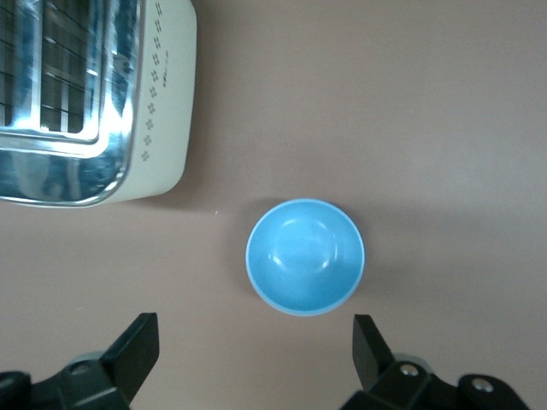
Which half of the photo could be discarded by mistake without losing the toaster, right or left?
Right
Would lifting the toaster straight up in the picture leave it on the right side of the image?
No
